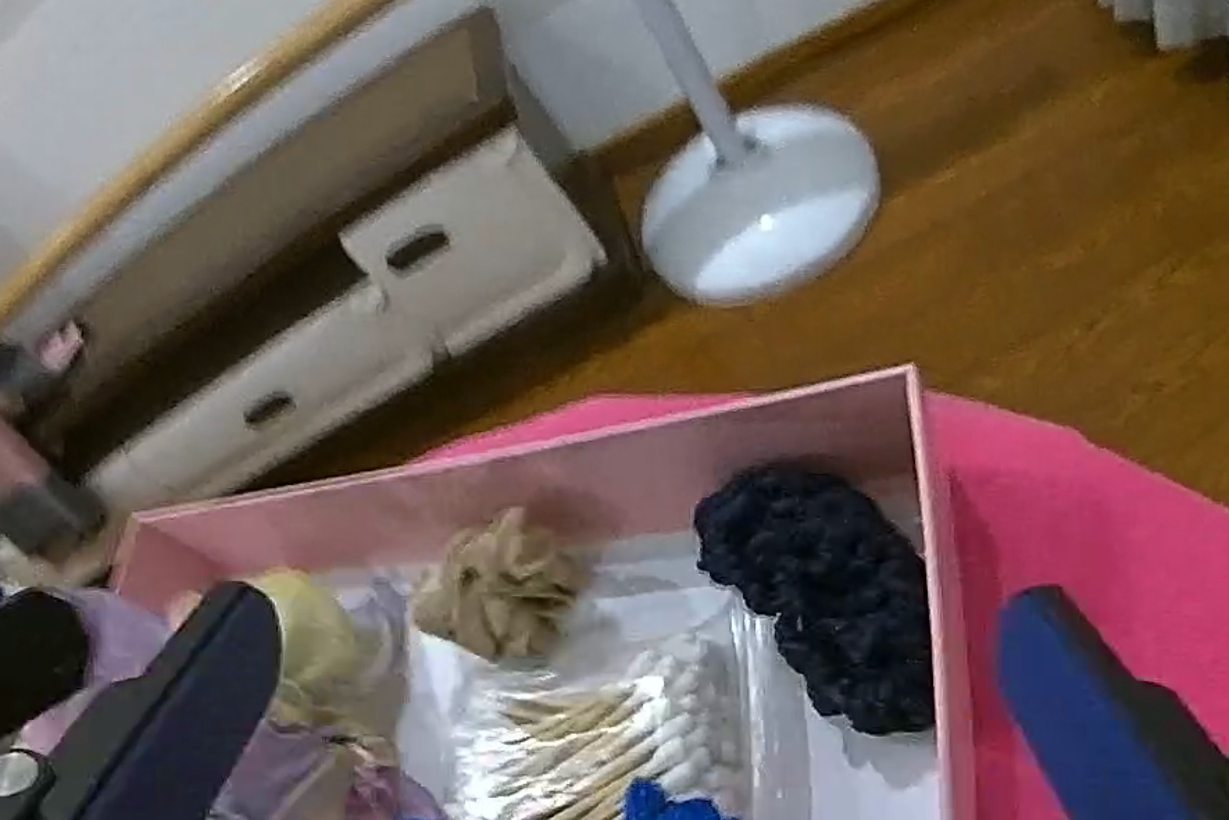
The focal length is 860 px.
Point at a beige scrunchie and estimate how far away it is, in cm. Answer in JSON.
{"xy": [500, 596], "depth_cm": 23.1}
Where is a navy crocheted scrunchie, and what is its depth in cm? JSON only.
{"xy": [808, 553], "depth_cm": 19.0}
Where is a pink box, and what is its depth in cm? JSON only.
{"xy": [624, 484], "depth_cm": 22.7}
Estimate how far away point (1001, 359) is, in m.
1.049
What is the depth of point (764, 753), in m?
0.189
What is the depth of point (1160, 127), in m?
1.114
